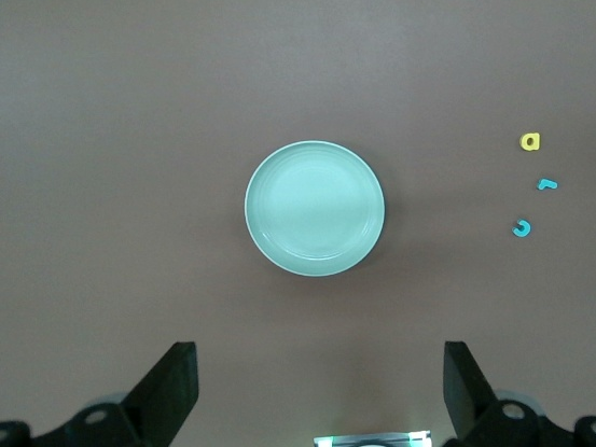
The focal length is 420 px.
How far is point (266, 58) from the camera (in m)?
0.575
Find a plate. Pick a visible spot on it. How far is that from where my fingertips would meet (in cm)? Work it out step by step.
Where the fingertips would meet: at (321, 351), depth ~ 16.4 cm
Plate: at (315, 209), depth ~ 61.2 cm
Forward = object depth - fingertip depth = 61.2 - 16.4 = 44.8 cm
Right of the fingertips ~ -3.8 cm
Down from the fingertips ~ -3.9 cm
Distance = sqrt(forward**2 + right**2 + down**2) = sqrt(44.8**2 + (-3.8)**2 + (-3.9)**2) = 45.1 cm
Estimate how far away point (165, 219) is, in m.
0.622
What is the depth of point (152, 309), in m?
0.651
